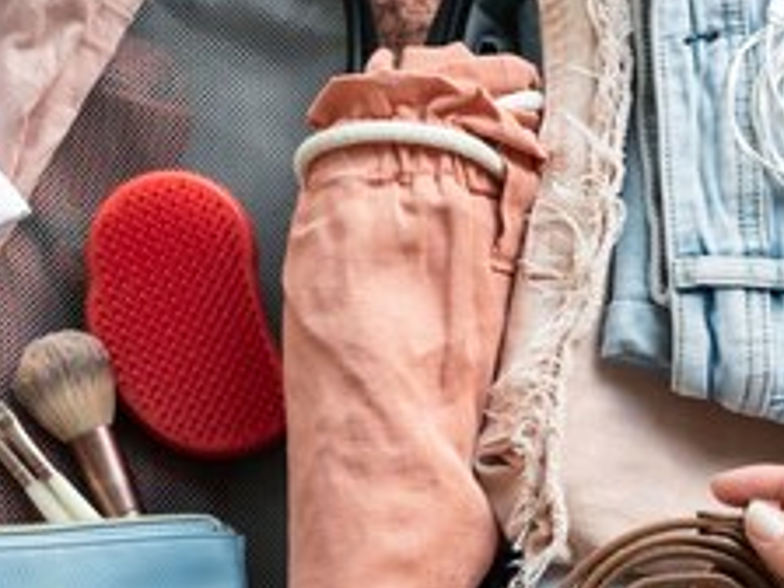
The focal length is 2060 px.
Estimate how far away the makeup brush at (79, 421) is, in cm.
95.0
